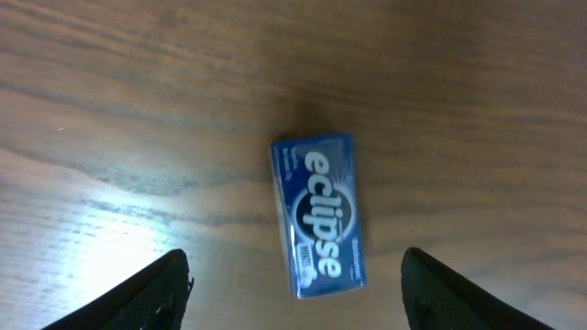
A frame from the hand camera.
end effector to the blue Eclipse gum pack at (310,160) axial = 54 mm
